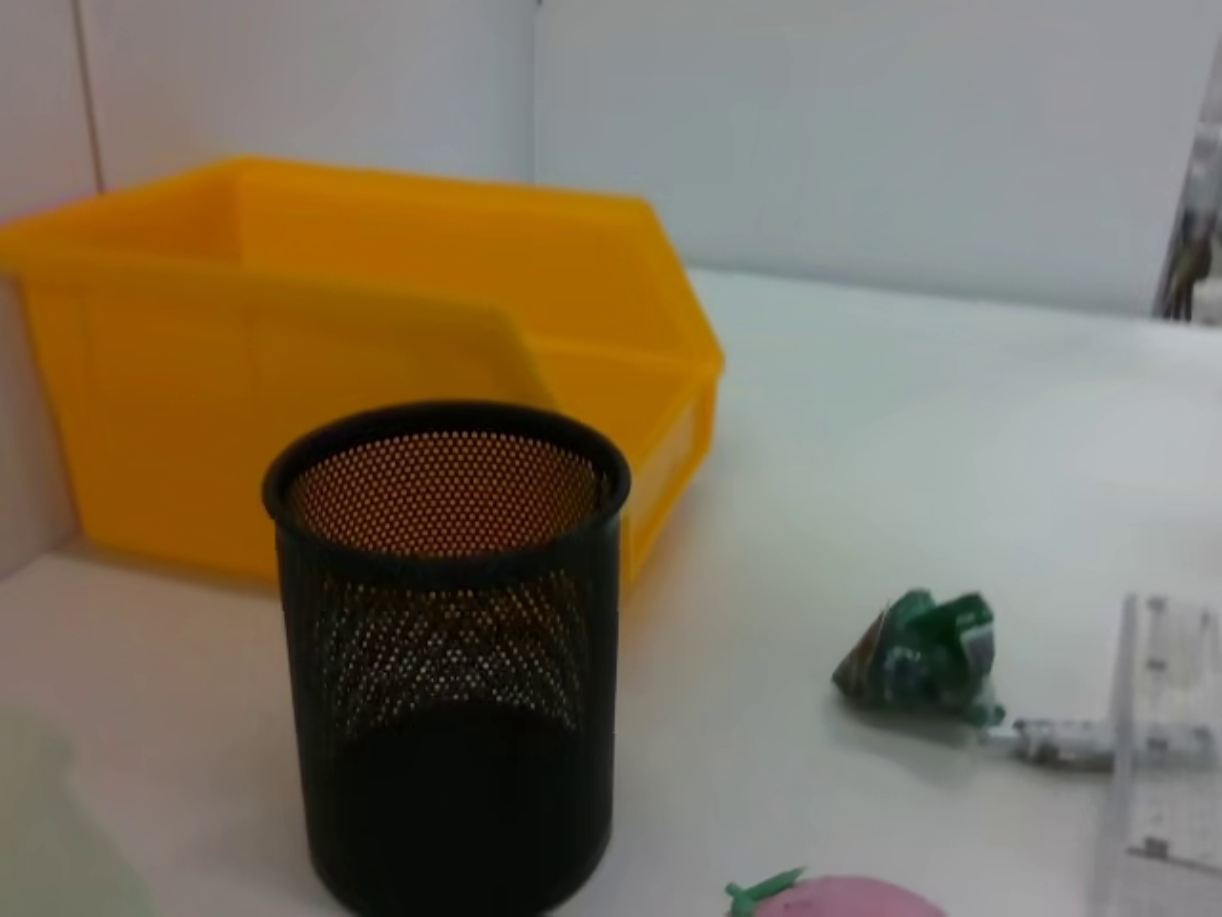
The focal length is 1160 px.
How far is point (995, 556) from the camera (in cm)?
44.4
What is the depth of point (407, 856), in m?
0.266
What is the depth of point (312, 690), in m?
0.260
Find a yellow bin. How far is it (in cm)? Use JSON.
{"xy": [218, 310], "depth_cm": 35.6}
